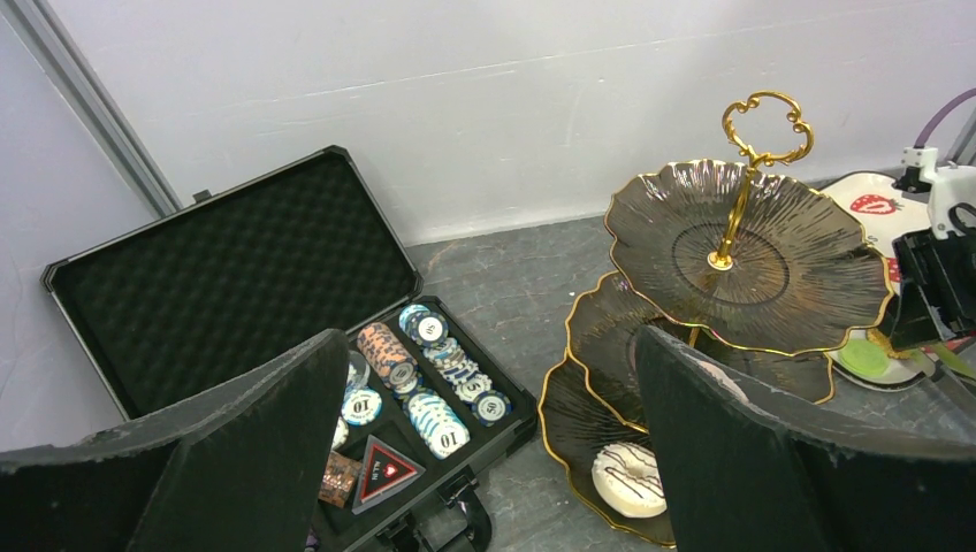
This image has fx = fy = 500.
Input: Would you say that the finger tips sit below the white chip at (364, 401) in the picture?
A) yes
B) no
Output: B
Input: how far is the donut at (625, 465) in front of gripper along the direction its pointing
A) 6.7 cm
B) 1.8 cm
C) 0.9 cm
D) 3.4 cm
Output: A
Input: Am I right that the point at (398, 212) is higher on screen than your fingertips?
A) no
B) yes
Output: B
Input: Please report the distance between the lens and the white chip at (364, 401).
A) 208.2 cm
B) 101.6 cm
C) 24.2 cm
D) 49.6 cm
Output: D
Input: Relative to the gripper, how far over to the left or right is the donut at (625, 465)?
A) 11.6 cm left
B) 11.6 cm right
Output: B
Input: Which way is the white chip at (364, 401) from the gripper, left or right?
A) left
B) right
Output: A
